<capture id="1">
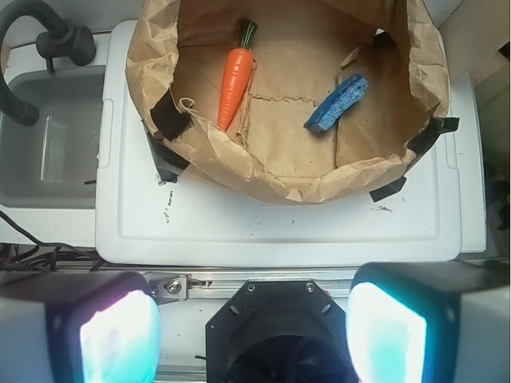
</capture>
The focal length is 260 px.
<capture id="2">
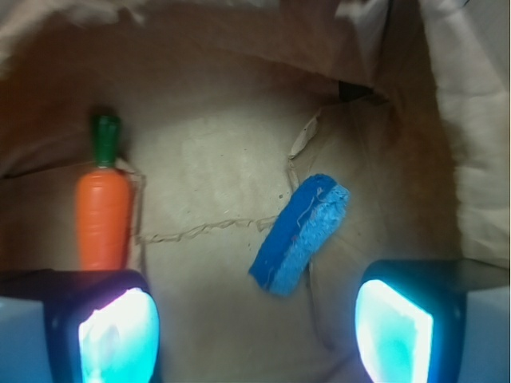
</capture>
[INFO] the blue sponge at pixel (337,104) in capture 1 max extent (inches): 2.9
